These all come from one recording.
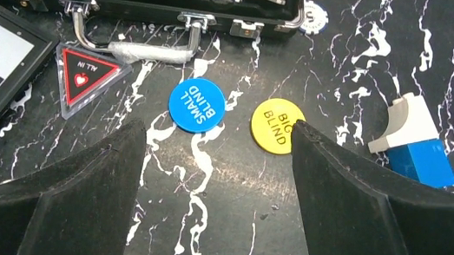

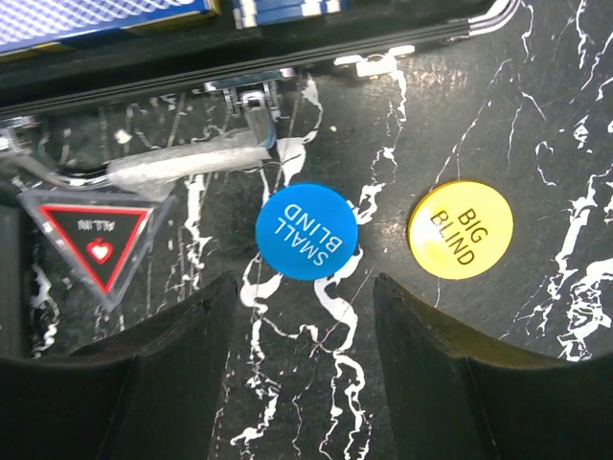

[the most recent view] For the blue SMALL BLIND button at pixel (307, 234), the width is 2.0 in.
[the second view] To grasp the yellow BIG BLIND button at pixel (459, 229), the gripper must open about 2.0 in.
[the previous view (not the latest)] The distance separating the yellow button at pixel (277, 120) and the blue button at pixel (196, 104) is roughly 2.9 in.
